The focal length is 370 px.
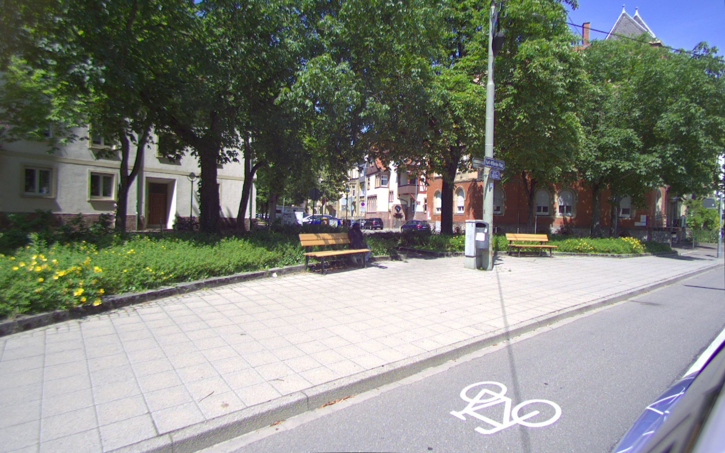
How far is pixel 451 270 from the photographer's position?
383 inches

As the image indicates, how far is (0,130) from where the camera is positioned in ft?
60.2

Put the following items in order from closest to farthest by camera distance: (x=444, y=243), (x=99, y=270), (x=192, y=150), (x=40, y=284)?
(x=40, y=284) → (x=99, y=270) → (x=192, y=150) → (x=444, y=243)

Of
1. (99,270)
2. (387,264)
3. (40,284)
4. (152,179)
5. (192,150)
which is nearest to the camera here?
(40,284)

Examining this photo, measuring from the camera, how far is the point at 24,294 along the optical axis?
412cm

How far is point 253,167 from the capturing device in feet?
83.3

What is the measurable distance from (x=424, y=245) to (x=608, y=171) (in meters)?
13.6

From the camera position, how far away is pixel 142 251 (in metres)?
6.55

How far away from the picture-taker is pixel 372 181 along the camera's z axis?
63.4 meters

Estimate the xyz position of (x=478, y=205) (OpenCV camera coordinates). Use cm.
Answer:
(1143, -147, 3532)

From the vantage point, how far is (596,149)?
17.8 meters

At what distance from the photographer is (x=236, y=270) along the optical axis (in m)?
7.20

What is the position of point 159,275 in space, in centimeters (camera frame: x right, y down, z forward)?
(-312, 81, 589)

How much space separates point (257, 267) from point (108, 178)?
21.2 meters

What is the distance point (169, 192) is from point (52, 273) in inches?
925

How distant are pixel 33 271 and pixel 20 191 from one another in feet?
68.0

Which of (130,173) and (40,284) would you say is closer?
(40,284)

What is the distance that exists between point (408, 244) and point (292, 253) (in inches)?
310

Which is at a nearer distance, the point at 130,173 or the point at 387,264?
the point at 387,264

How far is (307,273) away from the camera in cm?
799

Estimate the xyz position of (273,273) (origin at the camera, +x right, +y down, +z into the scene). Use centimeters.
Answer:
(-172, 101, 767)

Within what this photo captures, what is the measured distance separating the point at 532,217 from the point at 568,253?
1789 centimetres

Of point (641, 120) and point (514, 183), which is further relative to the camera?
point (514, 183)
